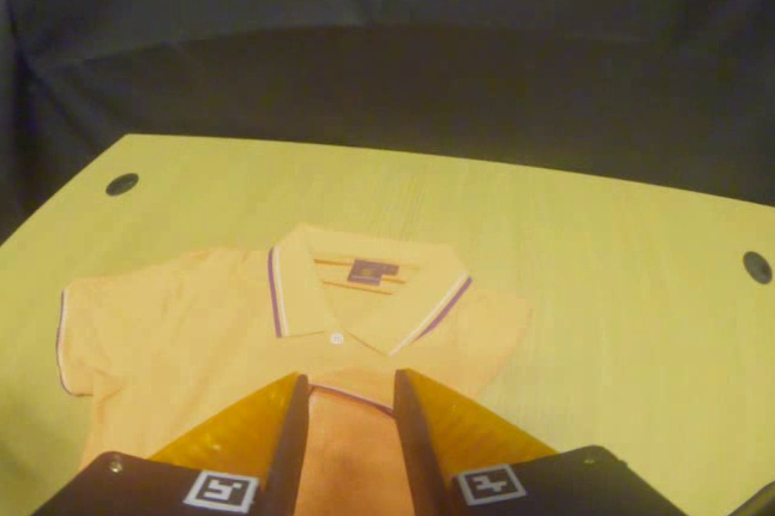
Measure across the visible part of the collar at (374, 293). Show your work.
Actual size ≈ 15.9 cm
Edges: (269, 278), (454, 305)
Apparent size = √((454 - 269)² + (305 - 278)²) = 187 px
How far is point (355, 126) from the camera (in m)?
0.50
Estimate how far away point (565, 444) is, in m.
0.18
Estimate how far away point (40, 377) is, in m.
0.24
